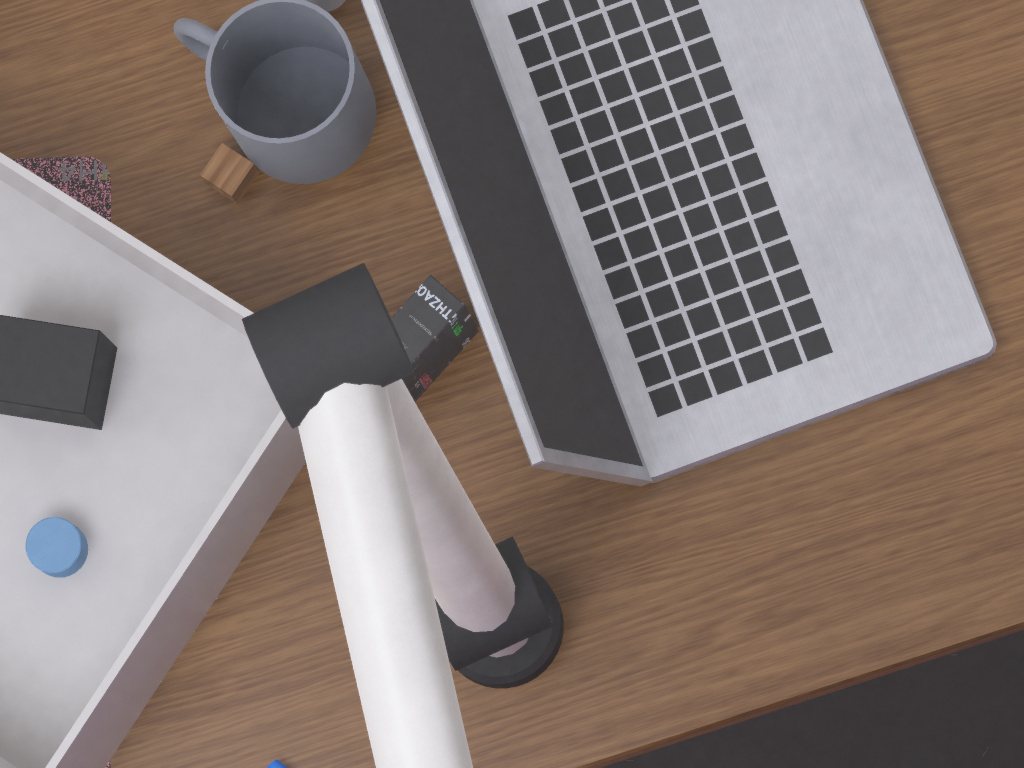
**Question:** Estimate the camera's range to the mug at (287, 88).
**Answer:** 2.52 metres.

**Question:** How far is the spot at (359, 66) from where the picture was taken?
**Answer:** 2.44 metres.

**Question:** How far back from the lens is the laptop at (680, 218)?
**Answer:** 2.47 metres.

**Question:** How distant is the laptop at (680, 218) from the block at (229, 173)?
**Answer:** 0.27 metres.

**Question:** Determine whether the block at (229, 173) is positioned at a distance of less than 1 metre from the camera. Write 1 for yes and 0 for no.
**Answer:** 0

**Question:** What's the range from the camera to the cylinder at (56, 547)?
**Answer:** 2.46 metres.

**Question:** Tell me the distance between the camera and the spot at (733, 347).
**Answer:** 2.46 metres.

**Question:** Estimate the camera's range to the spot at (748, 308).
**Answer:** 2.46 metres.

